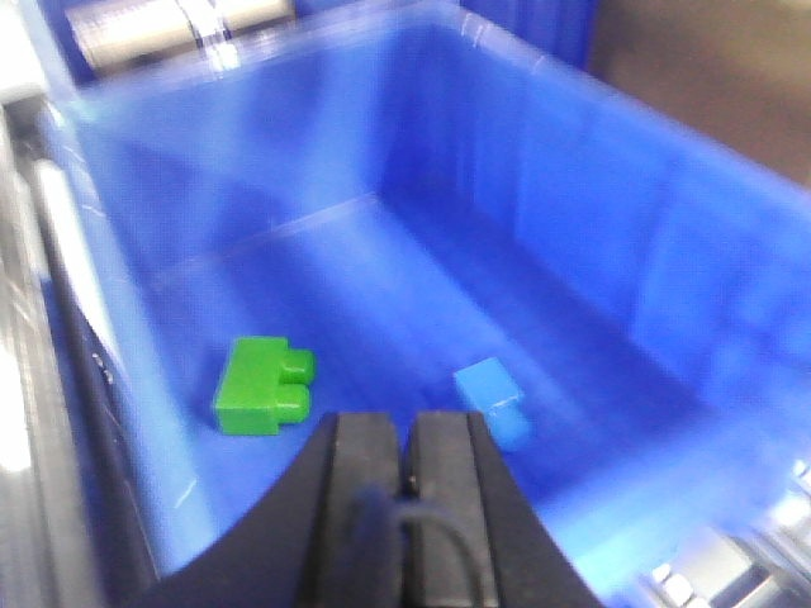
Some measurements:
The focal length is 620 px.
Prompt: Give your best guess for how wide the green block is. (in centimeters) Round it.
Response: 6 cm

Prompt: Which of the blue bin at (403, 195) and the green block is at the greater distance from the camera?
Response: the blue bin

